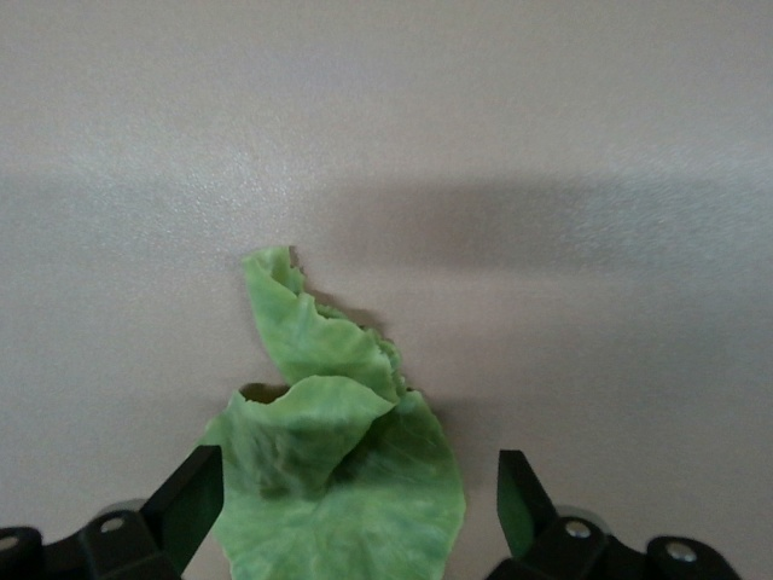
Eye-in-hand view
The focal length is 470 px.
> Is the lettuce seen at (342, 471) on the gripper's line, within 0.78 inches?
yes
